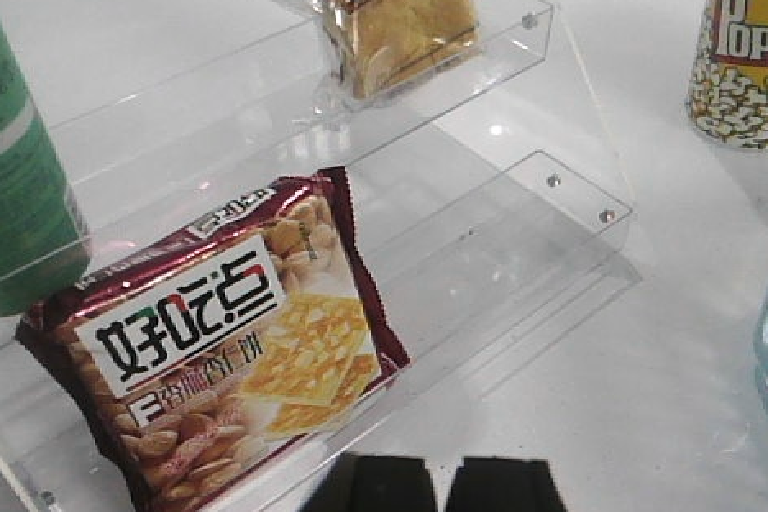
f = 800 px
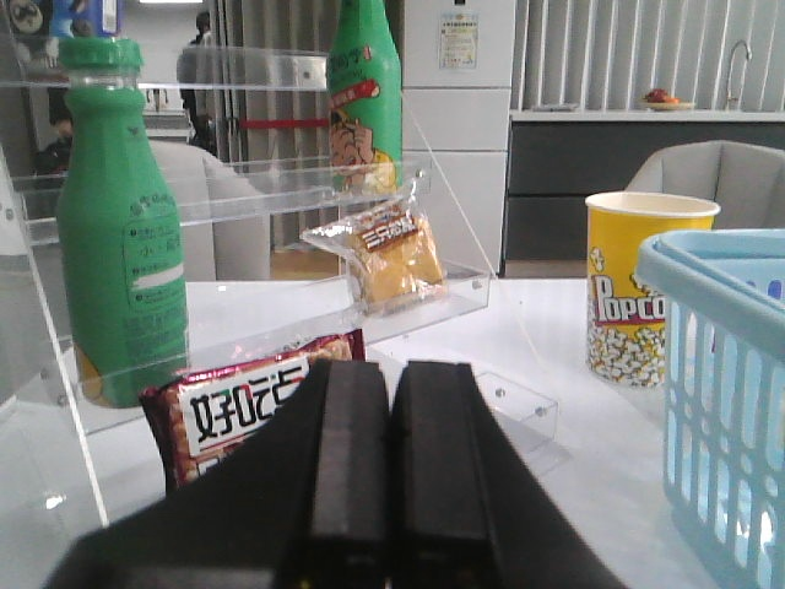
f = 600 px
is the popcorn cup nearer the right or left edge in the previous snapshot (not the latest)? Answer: right
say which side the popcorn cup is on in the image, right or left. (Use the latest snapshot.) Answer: right
